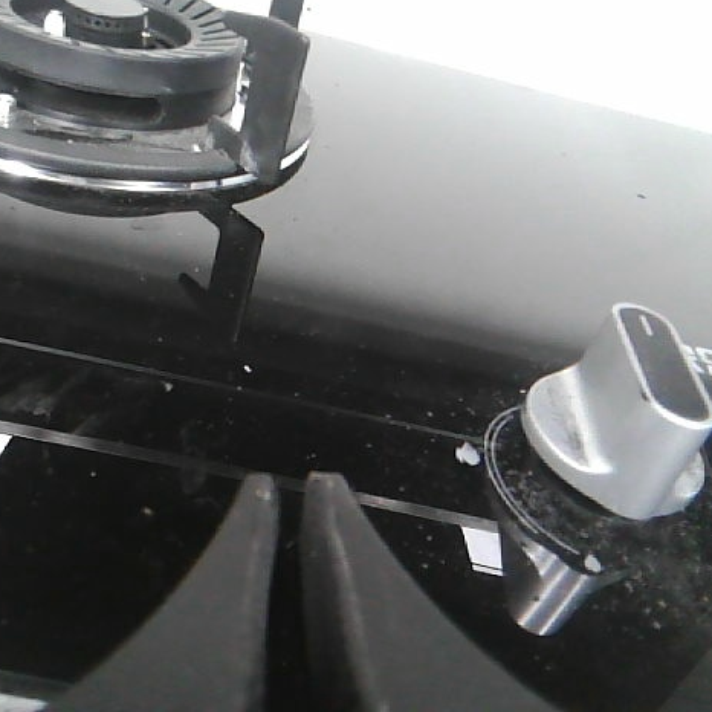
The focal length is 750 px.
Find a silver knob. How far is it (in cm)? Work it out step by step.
Location: (625, 414)
Edges: (569, 484), (689, 367)
Span in pixels = √((689 - 569)² + (484 - 367)²) = 168 px
Real span ≈ 3.8 cm
Distance = focal length × real span / span in pixels = 750 × 3.8 / 168 = 17.0 cm
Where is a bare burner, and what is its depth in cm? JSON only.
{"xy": [97, 42], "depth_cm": 29.6}
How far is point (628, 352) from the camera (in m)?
0.173
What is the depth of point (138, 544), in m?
0.149
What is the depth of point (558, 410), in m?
0.185
